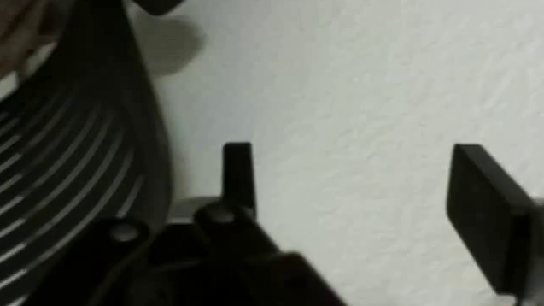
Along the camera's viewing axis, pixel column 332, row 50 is fifty-six centimetres out.
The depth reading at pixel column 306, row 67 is fifty-eight centimetres.
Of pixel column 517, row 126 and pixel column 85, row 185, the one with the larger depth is pixel column 85, row 185.
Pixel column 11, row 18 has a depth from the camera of seventy centimetres.
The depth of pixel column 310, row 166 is fifty-five centimetres.
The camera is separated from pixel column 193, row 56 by seventy-two centimetres.
